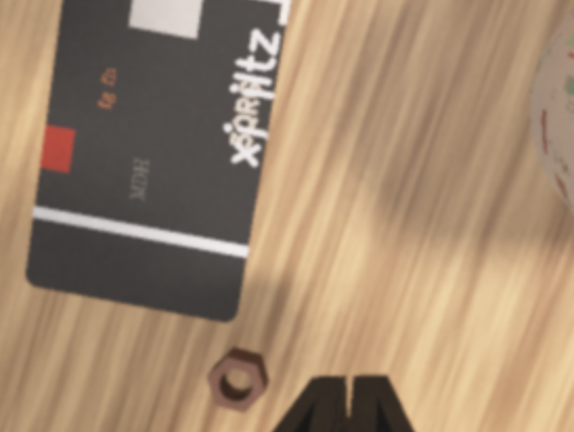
- measured distance the card @ (156, 133) to the nut @ (229, 391): 3 inches
- dist point (128, 359) to point (396, 57): 4 inches
- the nut @ (229, 391) z distance from camera: 8 inches
- depth reading for the card @ (156, 133): 8 inches
- depth to point (128, 359): 9 inches
